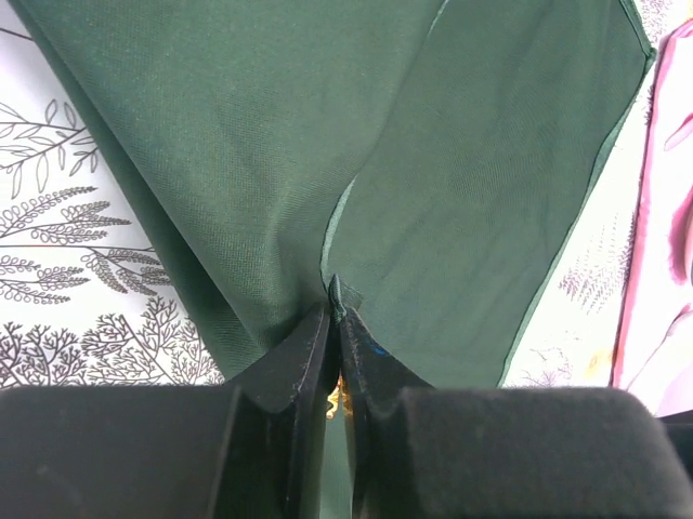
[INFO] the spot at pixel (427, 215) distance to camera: 20.8cm
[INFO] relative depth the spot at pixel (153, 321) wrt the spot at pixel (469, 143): -6.3cm
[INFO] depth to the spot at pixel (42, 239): 12.0cm
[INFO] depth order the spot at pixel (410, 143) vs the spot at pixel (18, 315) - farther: The spot at pixel (410, 143)
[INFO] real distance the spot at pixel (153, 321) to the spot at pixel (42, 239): 4.3cm
